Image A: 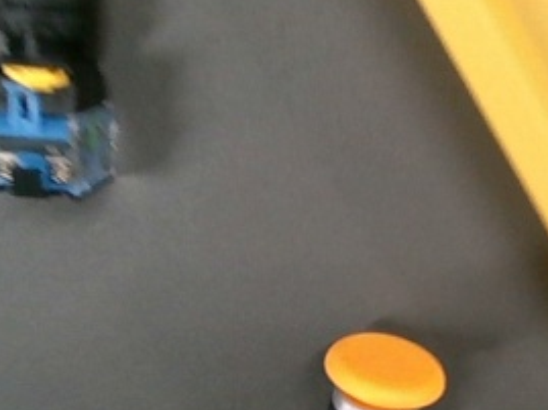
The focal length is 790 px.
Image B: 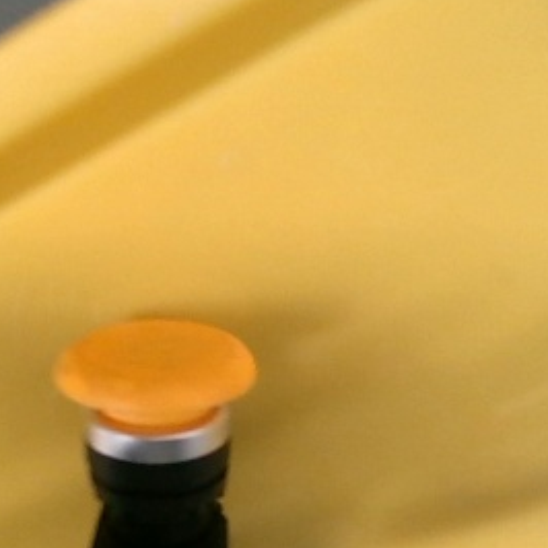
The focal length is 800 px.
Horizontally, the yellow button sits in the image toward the left.
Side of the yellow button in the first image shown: right.
